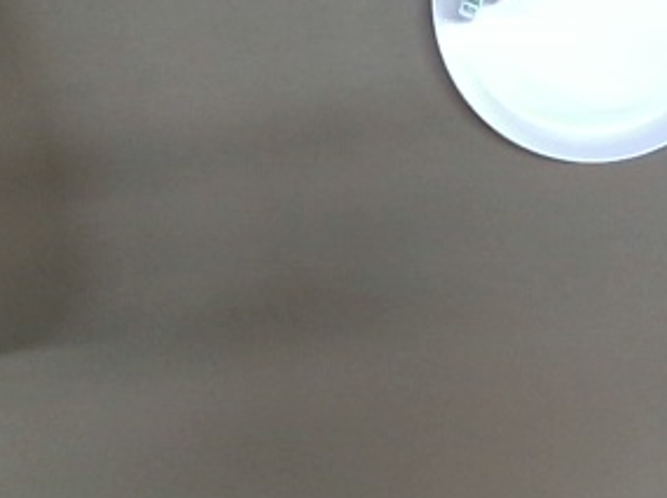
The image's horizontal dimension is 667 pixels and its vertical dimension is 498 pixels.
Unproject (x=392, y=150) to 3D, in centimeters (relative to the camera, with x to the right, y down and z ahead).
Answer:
(3.6, -5.9, 54.3)

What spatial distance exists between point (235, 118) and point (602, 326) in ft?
0.85

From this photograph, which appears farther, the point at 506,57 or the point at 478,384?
the point at 478,384

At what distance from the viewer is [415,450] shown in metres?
0.59

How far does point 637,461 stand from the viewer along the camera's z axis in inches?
22.63

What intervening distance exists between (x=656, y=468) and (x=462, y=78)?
0.28 m

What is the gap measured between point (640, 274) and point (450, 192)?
12.8cm

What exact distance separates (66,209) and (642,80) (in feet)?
1.17

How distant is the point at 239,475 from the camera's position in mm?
614

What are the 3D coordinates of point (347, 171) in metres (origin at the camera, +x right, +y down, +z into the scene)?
(0.010, -0.047, 0.550)

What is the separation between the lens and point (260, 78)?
1.780 ft

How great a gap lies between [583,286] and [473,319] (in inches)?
2.81

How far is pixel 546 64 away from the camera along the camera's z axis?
0.52 m

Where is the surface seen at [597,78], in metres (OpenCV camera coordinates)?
(0.154, -0.099, 0.513)

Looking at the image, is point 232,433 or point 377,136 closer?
point 377,136

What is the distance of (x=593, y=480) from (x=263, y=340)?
235mm

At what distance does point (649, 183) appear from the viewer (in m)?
0.53

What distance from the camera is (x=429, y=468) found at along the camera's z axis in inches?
23.45

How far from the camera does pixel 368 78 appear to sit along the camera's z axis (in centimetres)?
53.4

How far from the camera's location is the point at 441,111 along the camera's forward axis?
533 millimetres
